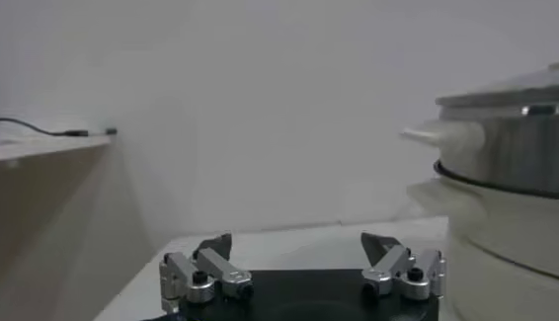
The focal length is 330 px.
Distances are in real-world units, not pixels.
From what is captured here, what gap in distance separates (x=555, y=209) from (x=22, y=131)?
74.0cm

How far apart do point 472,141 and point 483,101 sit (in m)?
0.032

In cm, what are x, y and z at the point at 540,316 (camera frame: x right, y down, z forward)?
(19.1, 11.4, 23.3)

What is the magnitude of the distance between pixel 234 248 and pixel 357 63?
0.391 m

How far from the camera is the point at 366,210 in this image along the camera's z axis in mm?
624

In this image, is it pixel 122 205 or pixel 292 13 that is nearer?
pixel 292 13

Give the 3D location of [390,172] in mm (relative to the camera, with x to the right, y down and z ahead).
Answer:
(210, 22, 613)

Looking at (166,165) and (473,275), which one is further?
(166,165)

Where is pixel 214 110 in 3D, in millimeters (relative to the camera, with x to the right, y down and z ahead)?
(-120, -93, 602)

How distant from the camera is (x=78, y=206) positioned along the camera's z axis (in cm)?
63.0

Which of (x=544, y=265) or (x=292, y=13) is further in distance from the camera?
(x=292, y=13)

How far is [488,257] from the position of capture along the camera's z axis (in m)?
0.267

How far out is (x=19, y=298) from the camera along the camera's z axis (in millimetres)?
656

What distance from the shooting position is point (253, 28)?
22.75 inches

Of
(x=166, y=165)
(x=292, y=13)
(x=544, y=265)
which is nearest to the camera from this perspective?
(x=544, y=265)

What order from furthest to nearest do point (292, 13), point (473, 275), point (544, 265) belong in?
point (292, 13) > point (473, 275) > point (544, 265)

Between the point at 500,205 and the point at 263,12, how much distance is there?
484 millimetres

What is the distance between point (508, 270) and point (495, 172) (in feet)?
0.254

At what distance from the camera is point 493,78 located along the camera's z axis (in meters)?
0.587

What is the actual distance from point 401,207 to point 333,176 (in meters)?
0.146

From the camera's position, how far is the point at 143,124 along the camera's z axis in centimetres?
60.9

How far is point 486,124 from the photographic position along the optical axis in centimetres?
24.9

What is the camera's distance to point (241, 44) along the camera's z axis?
584 mm
